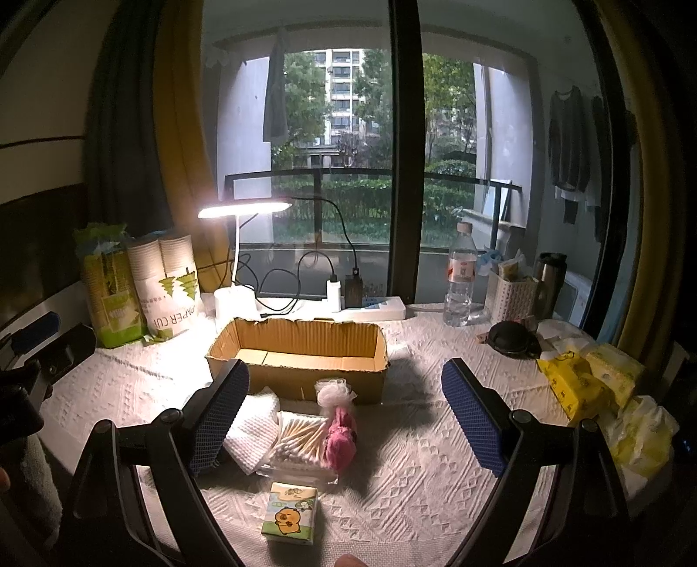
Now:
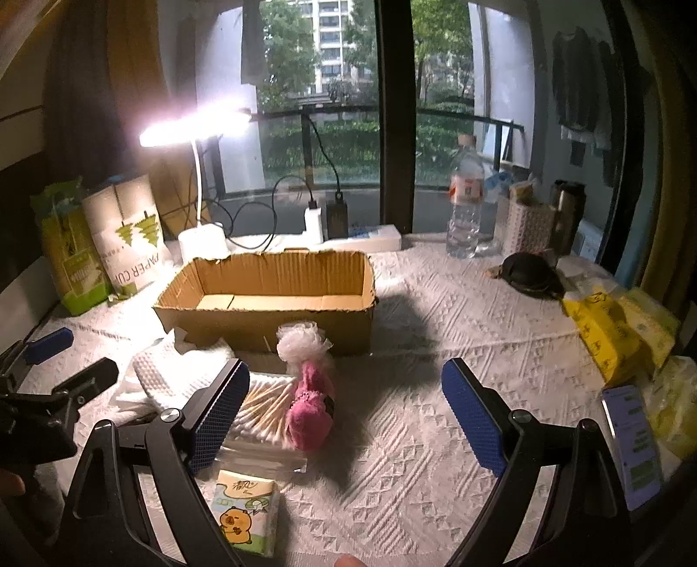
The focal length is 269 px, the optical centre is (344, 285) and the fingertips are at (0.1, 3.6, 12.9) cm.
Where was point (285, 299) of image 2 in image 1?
[312, 358]
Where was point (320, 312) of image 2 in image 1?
[348, 372]
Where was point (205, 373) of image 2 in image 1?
[257, 412]
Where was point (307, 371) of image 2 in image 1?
[340, 413]
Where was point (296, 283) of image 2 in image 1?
[321, 346]
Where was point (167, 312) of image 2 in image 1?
[220, 361]
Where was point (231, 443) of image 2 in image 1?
[280, 464]
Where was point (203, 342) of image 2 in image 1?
[252, 389]
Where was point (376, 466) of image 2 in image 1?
[387, 481]
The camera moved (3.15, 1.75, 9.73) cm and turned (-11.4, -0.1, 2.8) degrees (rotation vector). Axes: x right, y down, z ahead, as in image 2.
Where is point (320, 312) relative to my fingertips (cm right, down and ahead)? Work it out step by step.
Match in image 1: (348, 372)
Lens distortion: small
With the camera's turn undone = (348, 372) rotated by (11.4, 0.1, -2.8) degrees = (351, 315)
Disparity in x = 351 - 320 = 31 px
Pixels from centre = 351 - 344 = 7 px
Depth = (focal length · move right - pixels from centre · move ahead) / disparity = (269 · 3.15 - 7 · 9.73) / 31 = (847.35 - 68.11) / 31 = 779.24 / 31 = 25.1 cm
Right of the camera = (x - centre x) · depth / focal length = (320 - 344) · 25.1 / 269 = -2.2 cm
Down from the camera = (y - centre y) · depth / focal length = (312 - 285) · 25.1 / 269 = 2.5 cm
From the fingertips = (right, down, depth) - fingertips = (-2.2, 2.5, 25.1) - (0.1, 3.6, 12.9) = (-2.3, -1.1, 12.2) cm
Between the fingers? no
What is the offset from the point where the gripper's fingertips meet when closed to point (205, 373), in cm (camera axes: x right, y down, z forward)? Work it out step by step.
Match in image 1: (257, 412)
Lens distortion: too large to triangulate
Depth by eye ≈ 22.2 cm
Right of the camera ≈ -13.3 cm
Down from the camera ≈ 8.4 cm
From the fingertips = (right, down, depth) - fingertips = (-13.3, 8.4, 22.2) - (0.1, 3.6, 12.9) = (-13.4, 4.8, 9.3) cm
Between the fingers? no
